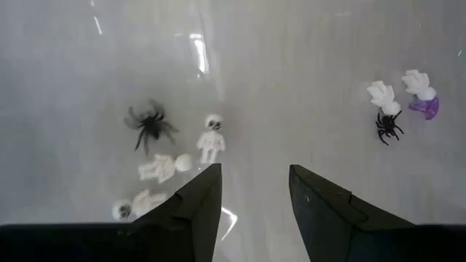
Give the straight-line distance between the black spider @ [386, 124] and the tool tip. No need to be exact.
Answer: 17 centimeters
